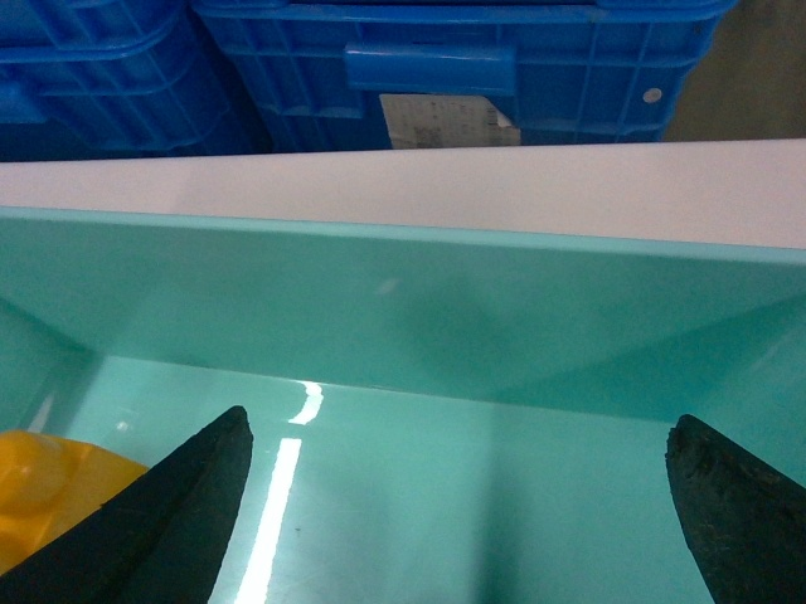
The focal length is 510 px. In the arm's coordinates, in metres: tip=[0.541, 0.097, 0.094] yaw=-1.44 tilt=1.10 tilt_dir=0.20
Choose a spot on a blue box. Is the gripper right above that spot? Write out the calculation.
Blue box: pixel (577, 74)
Spot straight below the gripper: (477, 523)
Gap right in the picture ≈ 0.072 m
Gap up in the picture ≈ 0.245 m
Picture right, in the arm's axes = (cos(yaw), sin(yaw)) = (cos(-1.44), sin(-1.44)) = (0.130, -0.991)
Picture up, in the arm's axes = (-sin(yaw), cos(yaw)) = (0.991, 0.130)
Move = gap right × picture right + gap up × picture up = 0.072 × (0.130, -0.991) + 0.245 × (0.991, 0.130) = (0.252, -0.040) m
Goal = tip + move = (0.541, 0.097) + (0.252, -0.040) = (0.793, 0.057) m
Distance to move = √(0.252² + (-0.040)²) = 0.255 m
Lined up (within 0.02 m)? 0.255 ≥ 0.02, so no
